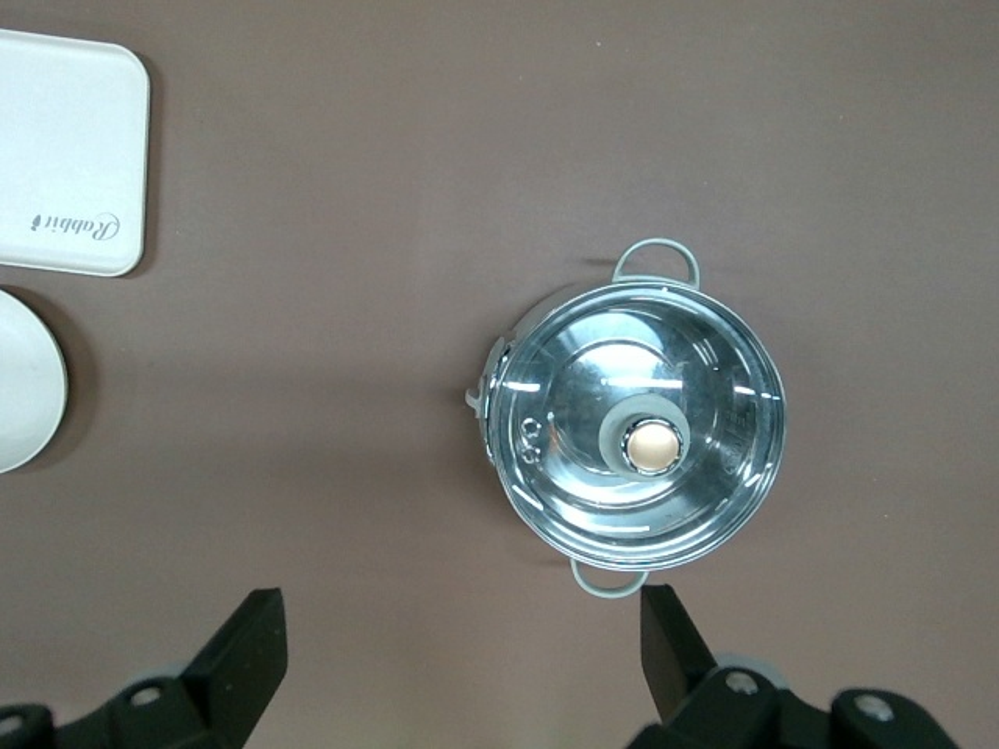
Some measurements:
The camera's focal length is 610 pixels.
Question: What lateral and vertical jog brings the TCP onto the line toward the pot at column 684, row 390? A rough figure will do.
Answer: You'd go 7 inches right and 0 inches up.

Question: Compute the distance along the gripper's forward axis from the finger tips to the pot at column 684, row 390. A rough figure will do.
Answer: Roughly 15 inches.

